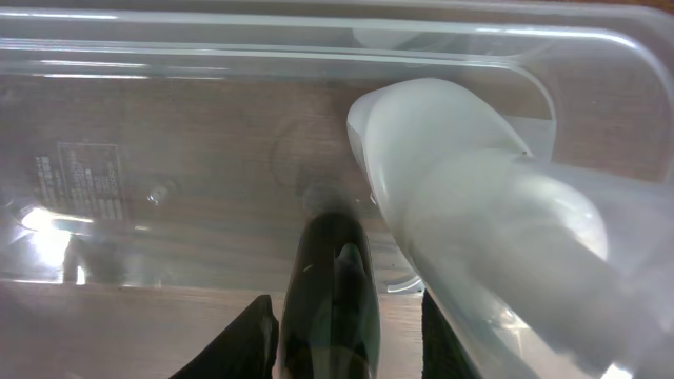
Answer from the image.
Query: How far is the spot at (409,113) away from the spot at (146,290)? Use inches.
Result: 6.7
Query: How far is the spot at (654,104) away from the spot at (555,33)? Use inches.
Result: 2.3
Query: How far is the spot at (427,161) away from the spot at (356,238)? Use inches.
Result: 1.9
Query: Is the spot at (356,238) at less than 4 in from the camera? (yes/no)
Result: No
Query: Depth estimate for the spot at (654,104), please. Use inches.
Result: 6.1
